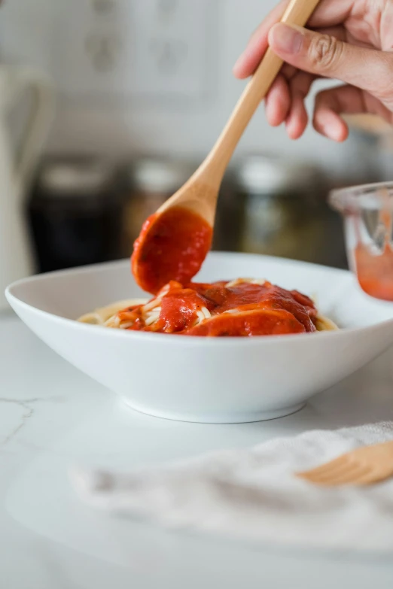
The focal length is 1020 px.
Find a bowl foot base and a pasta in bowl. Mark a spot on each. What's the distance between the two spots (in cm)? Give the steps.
Bowl foot base: pixel (217, 417), depth ≈ 51.7 cm
Pasta in bowl: pixel (216, 310), depth ≈ 54.1 cm
Offset in the image plane ≈ 5.4 cm
Depth offset = 54.1 - 51.7 = 2.4 cm
Total distance = √(offset in the image plane² + depth offset²) = √(5.4² + 2.4²) = 5.9 cm
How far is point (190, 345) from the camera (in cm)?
45.9
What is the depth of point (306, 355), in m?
0.475
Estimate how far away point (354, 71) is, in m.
0.616
